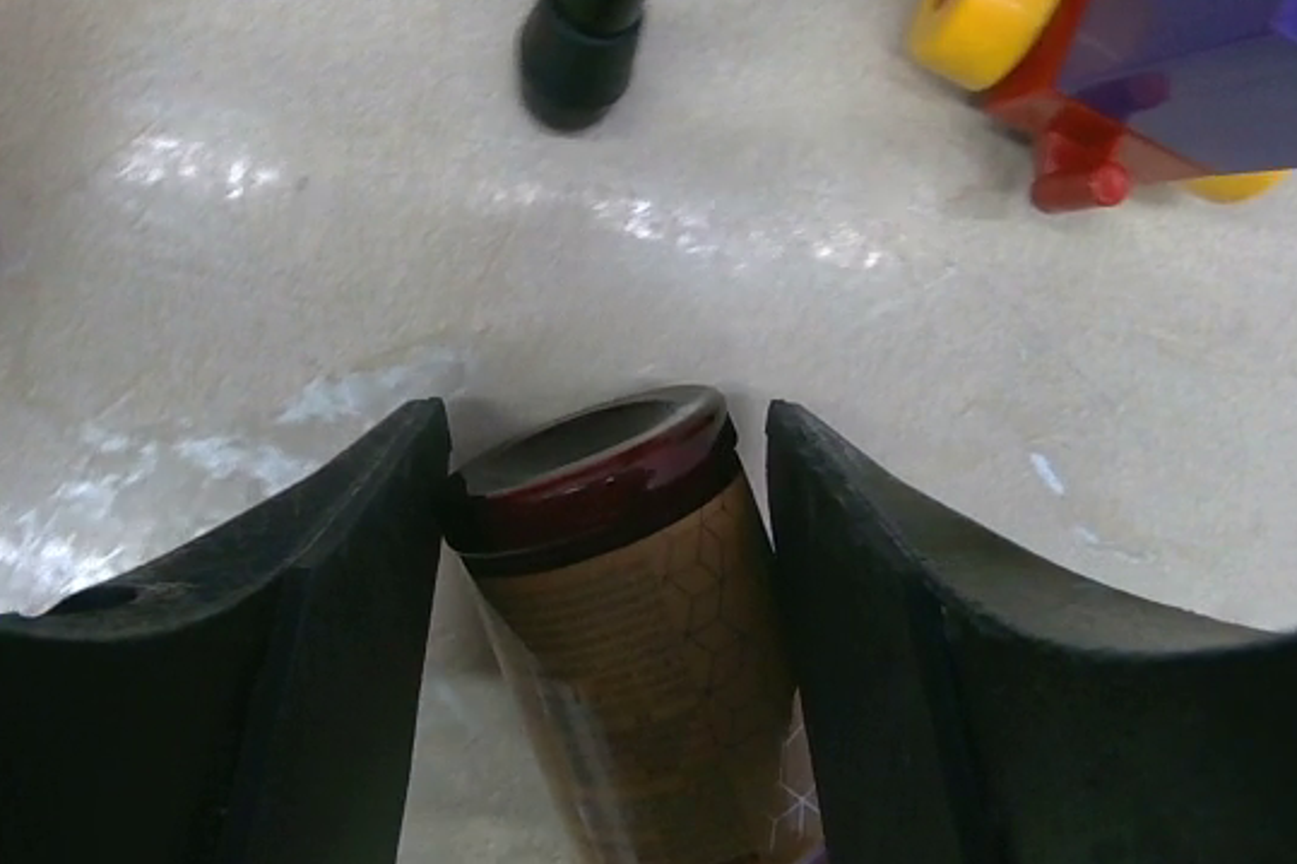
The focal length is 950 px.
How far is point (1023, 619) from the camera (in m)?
0.065
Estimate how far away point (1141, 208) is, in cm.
17.2
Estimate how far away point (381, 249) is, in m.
0.156
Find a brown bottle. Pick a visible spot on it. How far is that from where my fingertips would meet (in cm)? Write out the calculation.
Where the fingertips would meet: at (609, 424), depth ≈ 14.9 cm
Brown bottle: at (634, 619), depth ≈ 12.2 cm
Forward = object depth - fingertip depth = 12.2 - 14.9 = -2.7 cm
Right of the fingertips ≈ 0.3 cm
Down from the fingertips ≈ 2.2 cm
Straight-line distance = √(forward² + right² + down²) = √((-2.7)² + 0.3² + 2.2²) = 3.5 cm
